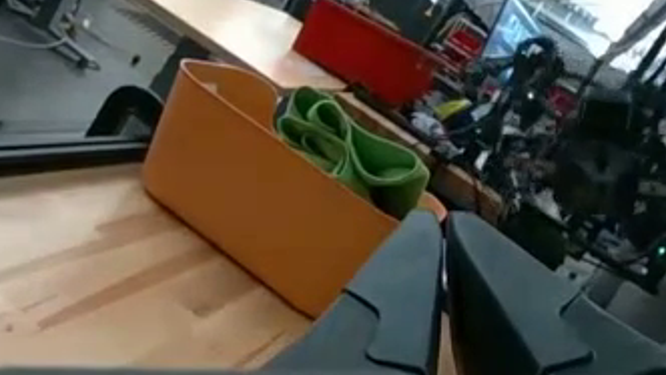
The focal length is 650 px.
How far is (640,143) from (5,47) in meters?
3.378

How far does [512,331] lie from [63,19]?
420.9 cm

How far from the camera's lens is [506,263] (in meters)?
0.083

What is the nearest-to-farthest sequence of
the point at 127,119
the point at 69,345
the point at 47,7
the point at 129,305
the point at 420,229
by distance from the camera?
the point at 420,229, the point at 69,345, the point at 129,305, the point at 127,119, the point at 47,7

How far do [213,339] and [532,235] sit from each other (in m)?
0.377

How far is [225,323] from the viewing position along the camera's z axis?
0.501m

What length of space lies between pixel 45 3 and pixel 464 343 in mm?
4035

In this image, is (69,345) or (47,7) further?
(47,7)

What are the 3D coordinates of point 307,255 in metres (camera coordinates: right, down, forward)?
(-0.019, 0.056, 0.556)

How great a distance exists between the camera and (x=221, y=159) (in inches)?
22.40

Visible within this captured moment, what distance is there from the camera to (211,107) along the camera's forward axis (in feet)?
1.848

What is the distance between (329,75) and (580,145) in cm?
164.1

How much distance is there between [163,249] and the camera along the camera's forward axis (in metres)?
0.546

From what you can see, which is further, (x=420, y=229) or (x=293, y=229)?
(x=293, y=229)

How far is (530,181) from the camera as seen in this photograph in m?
0.603

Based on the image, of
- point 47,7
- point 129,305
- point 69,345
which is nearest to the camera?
point 69,345

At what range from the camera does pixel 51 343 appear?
38.8 cm

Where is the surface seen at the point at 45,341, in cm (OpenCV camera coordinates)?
(-16.1, 8.6, 38.8)

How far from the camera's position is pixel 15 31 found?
357.4 cm

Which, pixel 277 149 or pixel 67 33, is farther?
pixel 67 33

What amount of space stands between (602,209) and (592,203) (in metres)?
0.011

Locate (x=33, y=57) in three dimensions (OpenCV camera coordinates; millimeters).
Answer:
(-1528, -674, 3412)

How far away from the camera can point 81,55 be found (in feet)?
12.192
